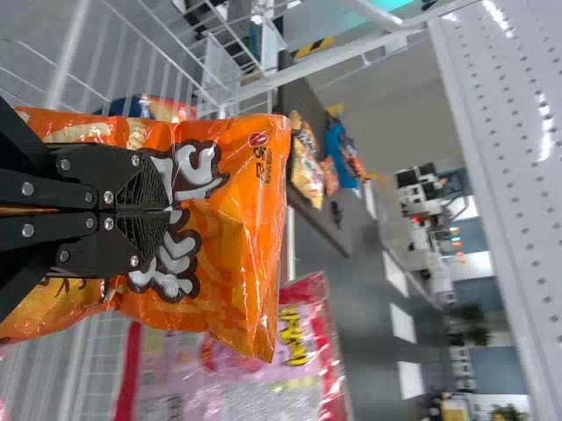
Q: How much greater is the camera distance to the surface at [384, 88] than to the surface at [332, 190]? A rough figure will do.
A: 0.3 m.
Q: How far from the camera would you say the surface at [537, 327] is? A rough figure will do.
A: 0.3 m.
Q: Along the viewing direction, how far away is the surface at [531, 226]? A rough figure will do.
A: 0.3 m.
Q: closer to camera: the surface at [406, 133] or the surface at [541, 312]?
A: The surface at [541, 312].
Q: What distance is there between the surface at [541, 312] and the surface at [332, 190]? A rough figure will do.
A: 1.3 m.
